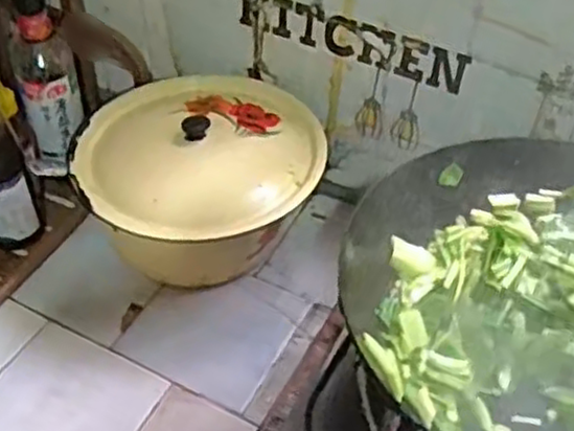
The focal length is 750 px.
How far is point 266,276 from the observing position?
2.686ft

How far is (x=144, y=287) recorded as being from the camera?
79.3 cm

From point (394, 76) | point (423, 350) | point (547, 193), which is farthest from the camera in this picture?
point (394, 76)

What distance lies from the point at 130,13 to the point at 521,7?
0.451 metres

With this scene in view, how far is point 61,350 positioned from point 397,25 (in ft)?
1.492

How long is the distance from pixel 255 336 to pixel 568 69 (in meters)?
0.385

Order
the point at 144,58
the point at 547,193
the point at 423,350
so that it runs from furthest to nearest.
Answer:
the point at 144,58
the point at 547,193
the point at 423,350

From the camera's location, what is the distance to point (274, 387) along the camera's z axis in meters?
0.721

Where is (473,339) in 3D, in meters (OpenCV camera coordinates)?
(0.137, 0.091, 0.564)

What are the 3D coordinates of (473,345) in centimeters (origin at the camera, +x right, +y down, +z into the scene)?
(13.7, 9.6, 56.3)

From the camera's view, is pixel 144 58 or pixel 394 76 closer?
pixel 394 76

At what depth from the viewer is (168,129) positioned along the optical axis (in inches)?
29.64

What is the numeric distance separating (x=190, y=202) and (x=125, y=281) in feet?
0.474

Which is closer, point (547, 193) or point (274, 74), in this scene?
point (547, 193)

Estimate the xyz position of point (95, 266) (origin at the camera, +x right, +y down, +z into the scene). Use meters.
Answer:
(-0.206, 0.055, 0.803)

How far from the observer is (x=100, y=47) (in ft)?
3.001

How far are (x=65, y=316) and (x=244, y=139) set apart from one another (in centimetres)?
25.7

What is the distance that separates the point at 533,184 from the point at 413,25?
191 mm

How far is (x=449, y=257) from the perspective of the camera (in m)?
0.604

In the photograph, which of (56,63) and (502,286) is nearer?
(502,286)

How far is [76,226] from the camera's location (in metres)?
0.834

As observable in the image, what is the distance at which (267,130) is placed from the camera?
0.777m

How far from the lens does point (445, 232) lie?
62.5 cm
